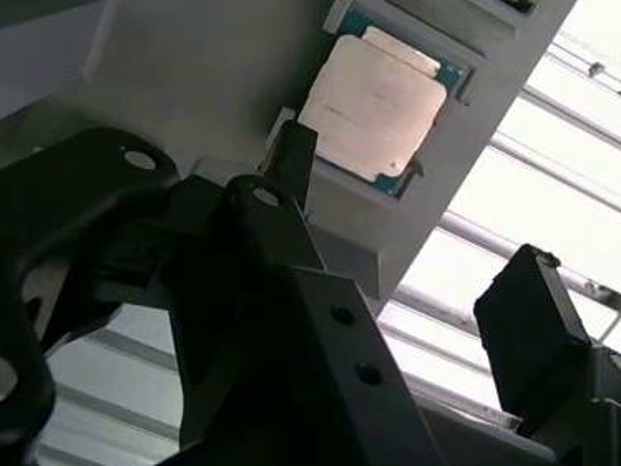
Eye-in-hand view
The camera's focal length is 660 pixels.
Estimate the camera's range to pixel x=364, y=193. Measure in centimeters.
24.8 cm
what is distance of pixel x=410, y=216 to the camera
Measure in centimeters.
26.3 cm
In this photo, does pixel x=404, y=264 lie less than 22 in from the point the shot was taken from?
Yep
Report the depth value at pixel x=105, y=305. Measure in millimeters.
101 mm
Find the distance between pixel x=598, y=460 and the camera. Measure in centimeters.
8.4 cm
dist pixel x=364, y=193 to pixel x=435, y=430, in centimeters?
16.9 cm
